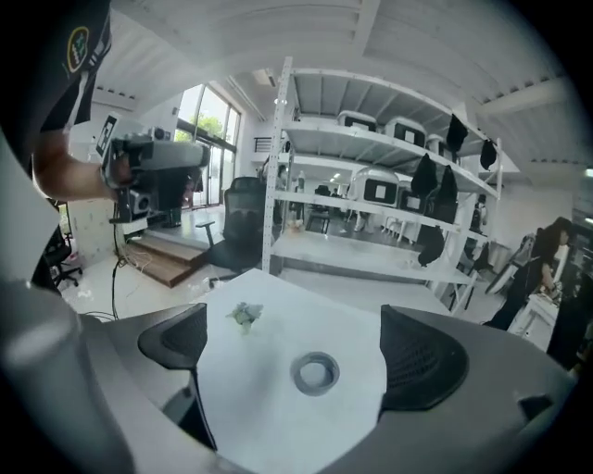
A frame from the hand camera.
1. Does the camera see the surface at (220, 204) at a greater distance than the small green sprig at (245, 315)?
Yes
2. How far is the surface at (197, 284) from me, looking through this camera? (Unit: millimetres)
1287 mm
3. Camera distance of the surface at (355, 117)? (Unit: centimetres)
73.1 cm
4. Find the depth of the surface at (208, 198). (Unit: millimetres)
4178 mm
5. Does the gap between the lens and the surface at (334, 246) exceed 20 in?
Yes
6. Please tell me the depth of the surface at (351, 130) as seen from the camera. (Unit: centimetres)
64.3 cm
